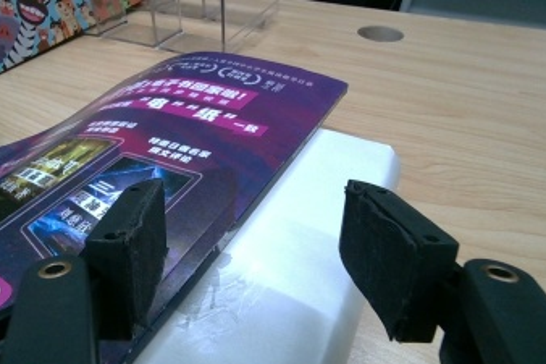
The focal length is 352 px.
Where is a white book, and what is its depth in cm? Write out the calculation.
Pixel: (304, 267)
Opposite edges: (227, 246), (351, 348)
Apparent span = sqrt((351 - 227)^2 + (348 - 246)^2) = 161 px
Actual span: about 5.6 cm
Depth = focal length * actual span / apparent span = 352 * 5.6 / 161 = 12.2 cm
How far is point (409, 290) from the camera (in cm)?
7.2
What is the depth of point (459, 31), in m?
0.396
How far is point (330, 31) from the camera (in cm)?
40.1
